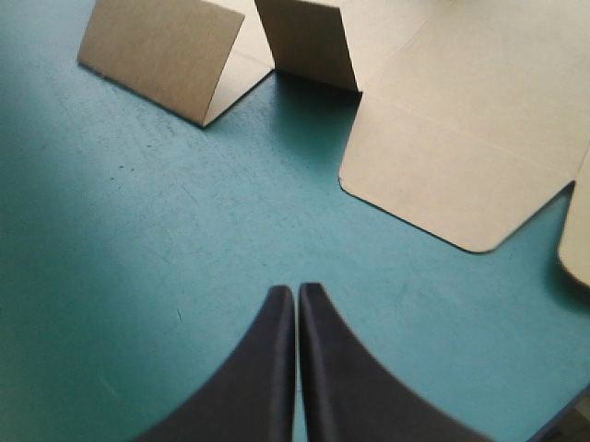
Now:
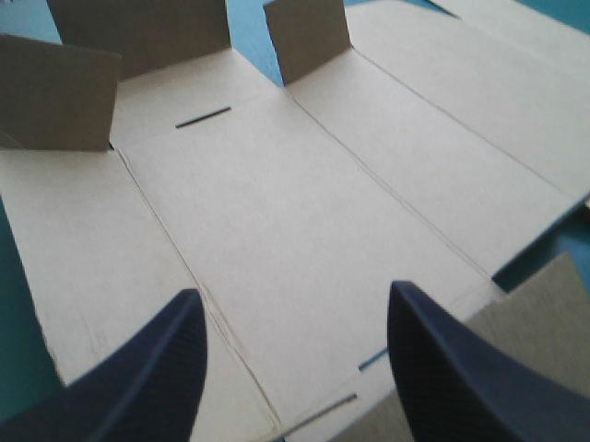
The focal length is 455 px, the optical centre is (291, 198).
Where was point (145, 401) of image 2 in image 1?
on the gripper
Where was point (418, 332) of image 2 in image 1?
on the gripper
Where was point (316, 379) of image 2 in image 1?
hidden
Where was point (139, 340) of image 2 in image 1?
on the gripper
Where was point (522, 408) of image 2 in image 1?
on the gripper
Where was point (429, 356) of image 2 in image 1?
on the gripper
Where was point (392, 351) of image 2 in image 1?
on the gripper
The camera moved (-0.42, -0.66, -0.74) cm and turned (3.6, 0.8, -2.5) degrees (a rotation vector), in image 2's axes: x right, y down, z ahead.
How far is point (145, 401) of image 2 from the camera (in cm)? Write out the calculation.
Same point in image 1: it moves with the camera, so can't triangulate
Estimated depth ≈ 7.6 cm
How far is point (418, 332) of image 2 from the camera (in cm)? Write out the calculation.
Same point in image 1: it moves with the camera, so can't triangulate
Estimated depth ≈ 9.4 cm
